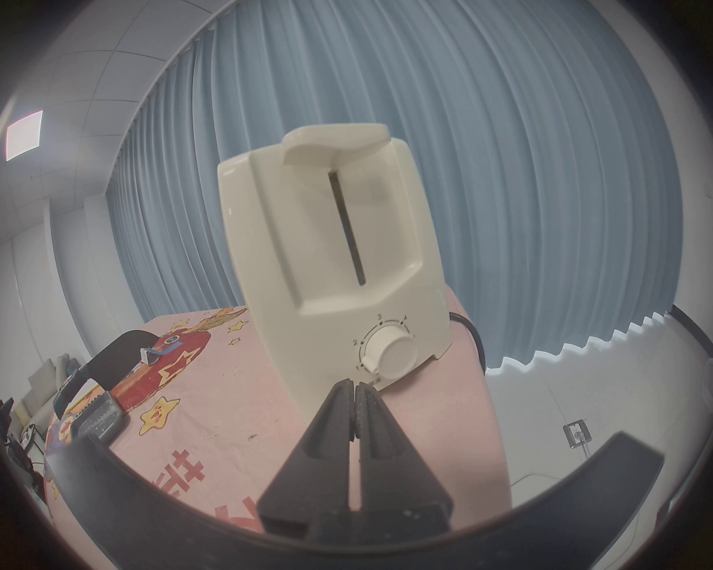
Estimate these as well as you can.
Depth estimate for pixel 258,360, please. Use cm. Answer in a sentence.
Measured from the camera, pixel 258,360 is 19.4 centimeters away.

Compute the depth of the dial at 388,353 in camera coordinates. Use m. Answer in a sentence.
In camera coordinates, the dial at 388,353 has a depth of 0.101 meters.

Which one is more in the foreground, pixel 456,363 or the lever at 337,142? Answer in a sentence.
For pixel 456,363 versus the lever at 337,142, closer to the camera is the lever at 337,142.

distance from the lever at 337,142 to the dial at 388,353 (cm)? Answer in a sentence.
Measured in 3D, the distance from the lever at 337,142 to the dial at 388,353 is 10.9 centimeters.

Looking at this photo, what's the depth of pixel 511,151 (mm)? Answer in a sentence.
Seen from the camera, pixel 511,151 lies at a depth of 502 millimeters.

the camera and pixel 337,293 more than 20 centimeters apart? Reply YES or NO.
NO

